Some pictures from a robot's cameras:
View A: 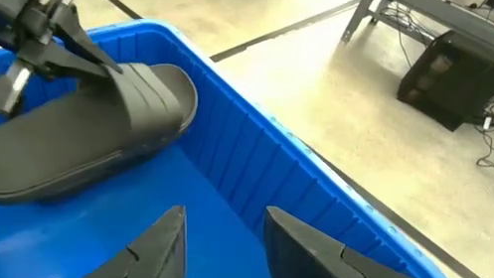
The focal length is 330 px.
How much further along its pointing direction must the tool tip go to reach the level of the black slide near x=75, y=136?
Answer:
The gripper's remaining advance to be level with the black slide near x=75, y=136 is 9.1 in.
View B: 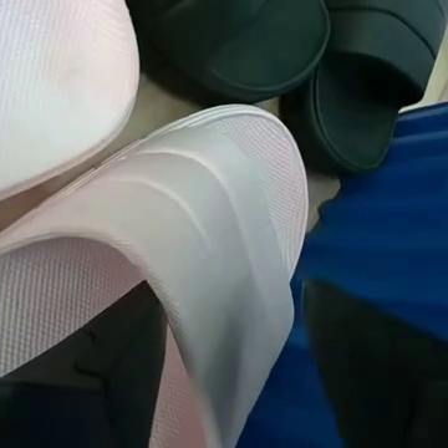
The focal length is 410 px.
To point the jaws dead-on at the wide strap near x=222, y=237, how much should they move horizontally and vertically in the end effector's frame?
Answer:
Relative to where the gripper currently aims, the wide strap near x=222, y=237 lies 0.2 in to the left and 0.3 in up.
